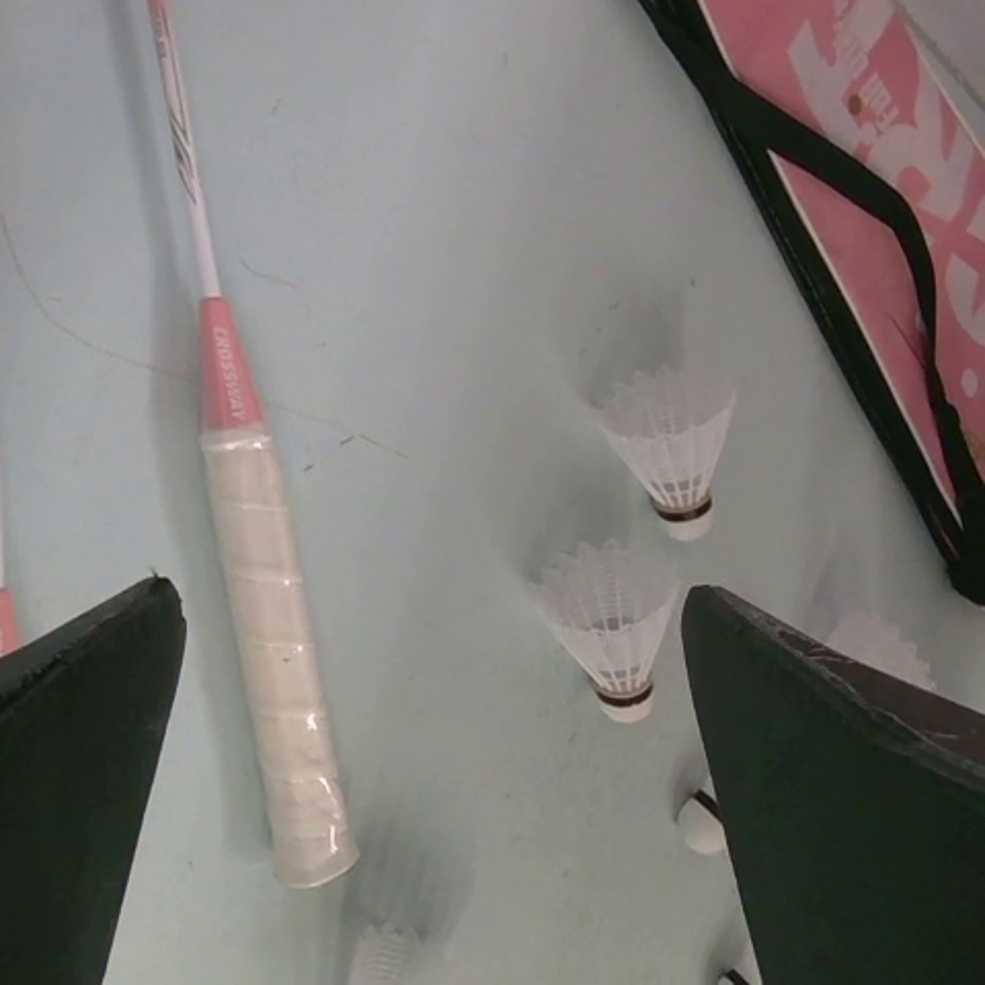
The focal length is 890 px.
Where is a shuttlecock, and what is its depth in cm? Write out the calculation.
Location: (670, 409)
Endpoints: (611, 442), (716, 461)
Size in the image = √((716 − 611)² + (461 − 442)²) = 107 px
Actual size ≈ 4.8 cm
Depth = focal length × actual size ÷ size in the image = 890 × 4.8 ÷ 107 = 39.9 cm
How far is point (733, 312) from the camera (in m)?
0.464
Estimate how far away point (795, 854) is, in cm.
9.9
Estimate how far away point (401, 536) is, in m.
0.355
